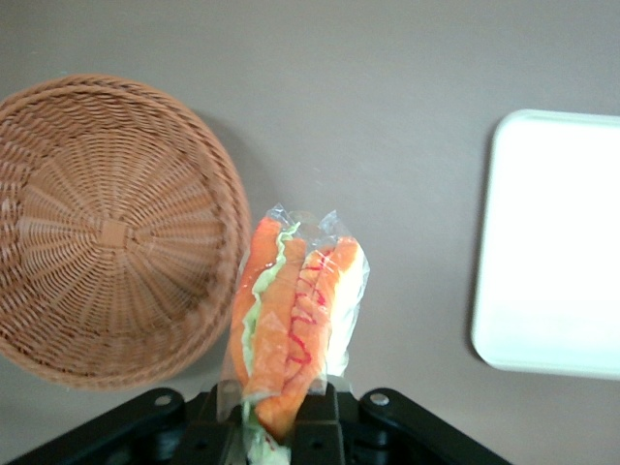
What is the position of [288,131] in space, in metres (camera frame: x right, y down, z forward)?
(-0.025, -0.110, 0.390)

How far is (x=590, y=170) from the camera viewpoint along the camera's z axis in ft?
1.265

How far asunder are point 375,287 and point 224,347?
17.5cm

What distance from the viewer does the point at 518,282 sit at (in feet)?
1.288

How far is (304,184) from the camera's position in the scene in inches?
15.47

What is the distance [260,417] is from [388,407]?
3.6 cm

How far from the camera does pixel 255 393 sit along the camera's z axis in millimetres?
105

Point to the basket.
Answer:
[107, 232]

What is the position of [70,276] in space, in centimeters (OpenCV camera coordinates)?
(-25.2, 4.0, 38.8)

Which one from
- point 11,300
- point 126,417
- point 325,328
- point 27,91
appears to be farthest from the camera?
point 11,300

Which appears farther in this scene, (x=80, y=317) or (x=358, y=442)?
(x=80, y=317)

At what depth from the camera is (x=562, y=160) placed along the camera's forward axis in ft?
1.263

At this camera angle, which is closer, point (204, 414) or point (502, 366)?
point (204, 414)

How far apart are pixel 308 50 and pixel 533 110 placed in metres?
0.236

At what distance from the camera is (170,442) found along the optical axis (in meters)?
0.105

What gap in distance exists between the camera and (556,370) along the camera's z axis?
0.397 m

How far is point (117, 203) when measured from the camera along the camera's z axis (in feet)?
1.249

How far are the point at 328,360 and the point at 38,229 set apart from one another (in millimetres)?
395
